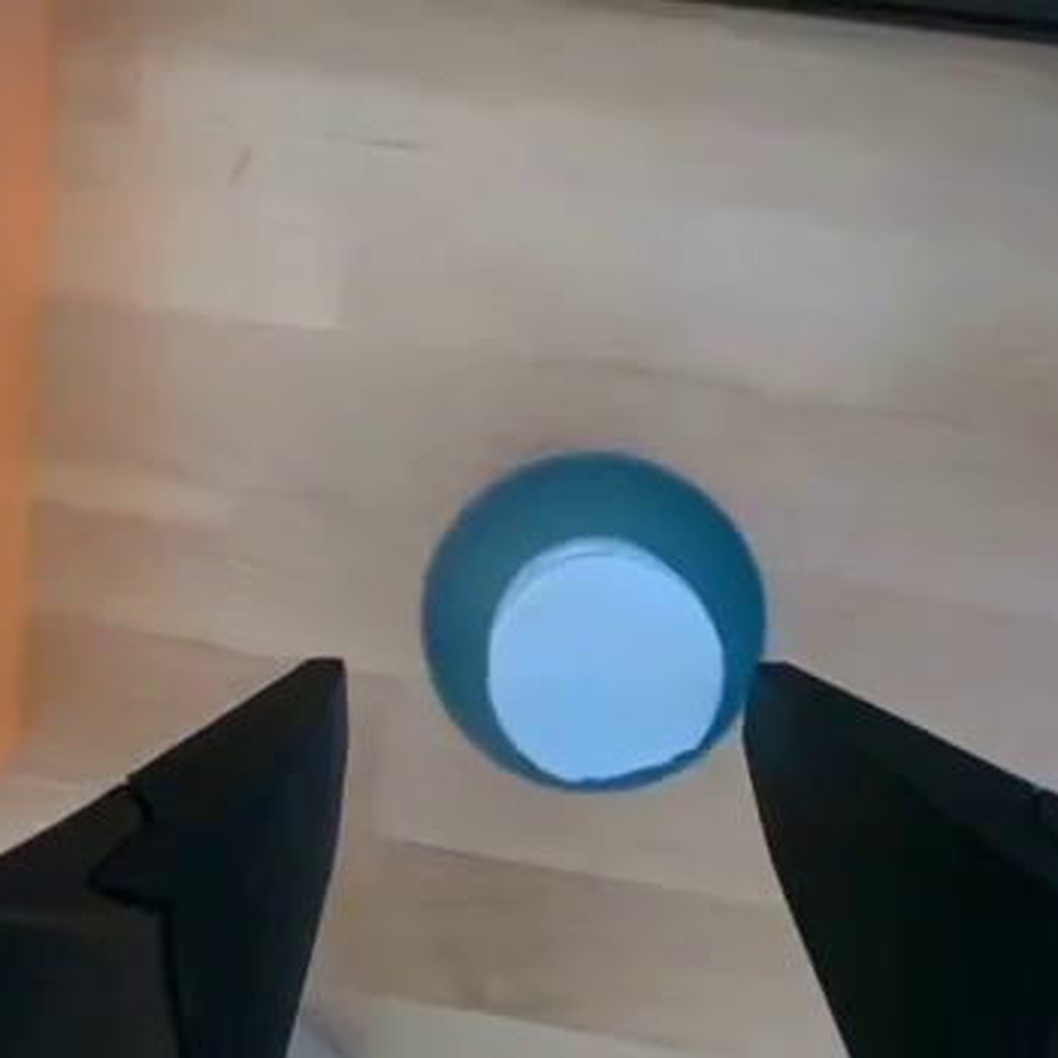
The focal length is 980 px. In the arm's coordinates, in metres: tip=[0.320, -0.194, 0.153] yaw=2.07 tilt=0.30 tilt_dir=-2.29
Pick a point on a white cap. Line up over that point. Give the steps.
White cap: pixel (593, 624)
Going straight down, the gripper lands at: (559, 690)
Error right in the image: about 0.003 m
Error up in the image: about 0.008 m
Image right, in the arm's axes = (cos(yaw), sin(yaw)) = (cos(2.07), sin(2.07)) = (-0.479, 0.878)
Image up, in the arm's axes = (-sin(yaw), cos(yaw)) = (-0.878, -0.479)
Move = error right * image right + error up * image up = 0.003 * (-0.479, 0.878) + 0.008 * (-0.878, -0.479) = (-0.008, -0.001) m
New position = tip + move = (0.320, -0.194) + (-0.008, -0.001) = (0.312, -0.195) m
Length of the move = sqrt((-0.008)^2 + (-0.001)^2) = 0.008 m
Lined up to begin with (within 0.02 m)? 0.008 < 0.02, so yes
